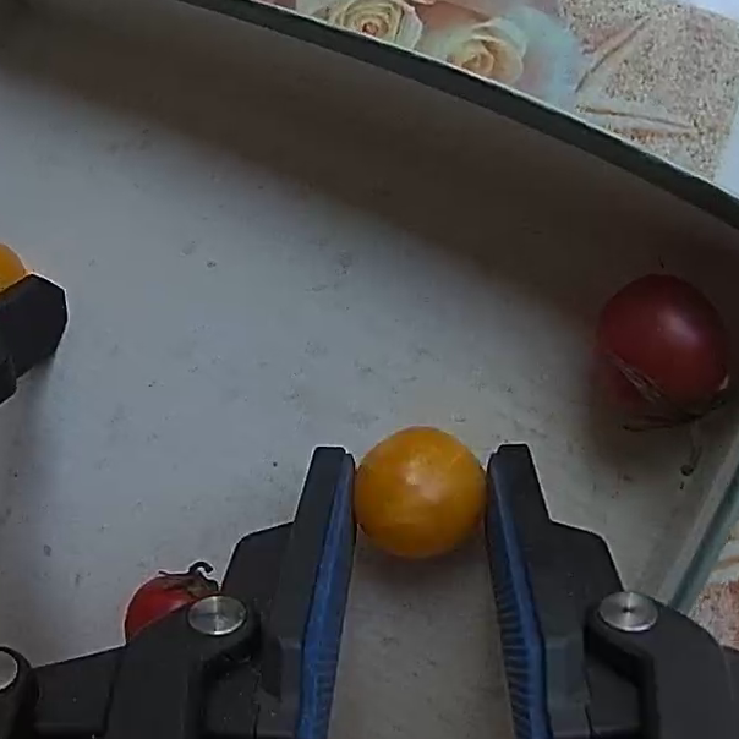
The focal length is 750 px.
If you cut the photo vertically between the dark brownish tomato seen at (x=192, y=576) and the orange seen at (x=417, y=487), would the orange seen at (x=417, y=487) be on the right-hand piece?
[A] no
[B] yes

B

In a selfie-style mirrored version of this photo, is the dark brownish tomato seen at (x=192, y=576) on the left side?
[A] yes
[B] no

B

